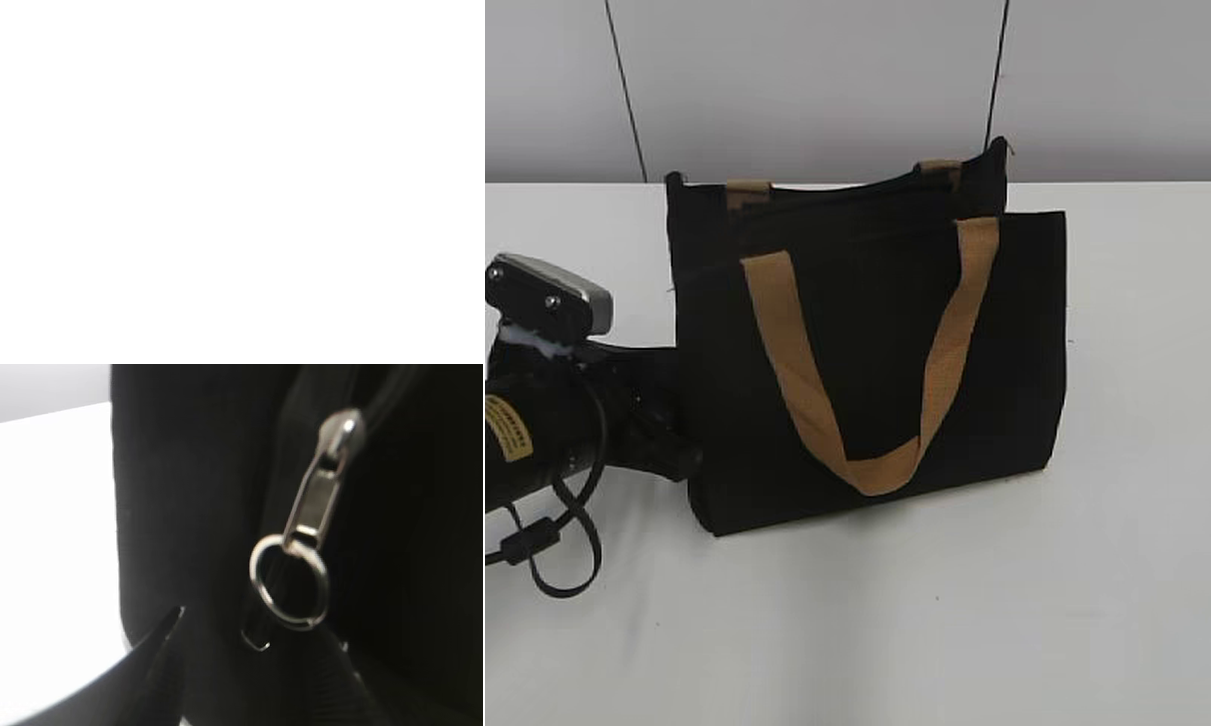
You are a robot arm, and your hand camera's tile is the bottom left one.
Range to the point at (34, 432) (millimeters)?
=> I'd say 318 millimeters.
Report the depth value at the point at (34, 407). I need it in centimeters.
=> Estimated at 38.9 centimeters.
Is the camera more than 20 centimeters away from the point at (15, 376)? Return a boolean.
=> True
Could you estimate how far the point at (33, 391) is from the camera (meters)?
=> 0.387 meters or so.
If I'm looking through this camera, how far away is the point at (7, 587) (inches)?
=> Roughly 7.9 inches.
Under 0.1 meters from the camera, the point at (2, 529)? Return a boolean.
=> False
